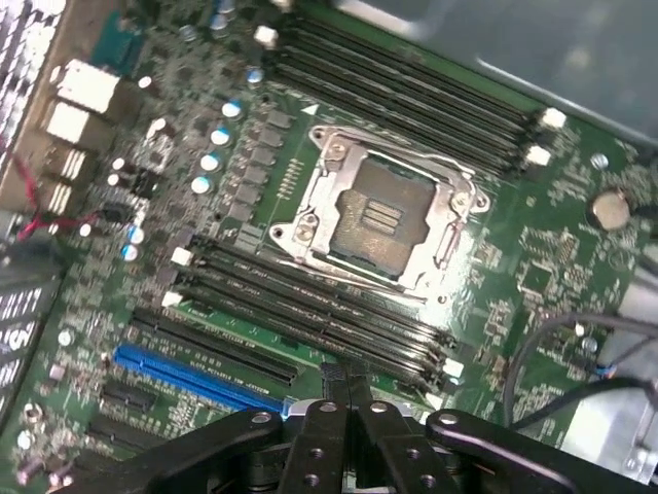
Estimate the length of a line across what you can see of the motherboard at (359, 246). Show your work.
True size ≈ 31.8 cm
Edge pixels: (58, 246), (644, 246)
Size in the image = 644 - 58 = 586 px
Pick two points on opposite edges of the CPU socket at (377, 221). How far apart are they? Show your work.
True size ≈ 7.6 cm
Edge pixels: (358, 285), (401, 146)
Size in the image = sqrt((401 - 358)^2 + (285 - 146)^2) = 145 px
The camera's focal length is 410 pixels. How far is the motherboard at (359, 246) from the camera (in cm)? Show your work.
Distance = focal length * true size / size in the image = 410 * 31.8 / 586 = 22.2 cm
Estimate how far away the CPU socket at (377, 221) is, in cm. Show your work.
Distance = focal length * true size / size in the image = 410 * 7.6 / 145 = 21.5 cm
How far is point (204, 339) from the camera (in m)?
0.204
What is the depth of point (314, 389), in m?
0.218
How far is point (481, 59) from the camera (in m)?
0.206
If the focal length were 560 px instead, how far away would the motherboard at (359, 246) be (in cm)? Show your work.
Distance = focal length * true size / size in the image = 560 * 31.8 / 586 = 30.4 cm
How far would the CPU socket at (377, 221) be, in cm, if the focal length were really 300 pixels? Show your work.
Distance = focal length * true size / size in the image = 300 * 7.6 / 145 = 15.7 cm
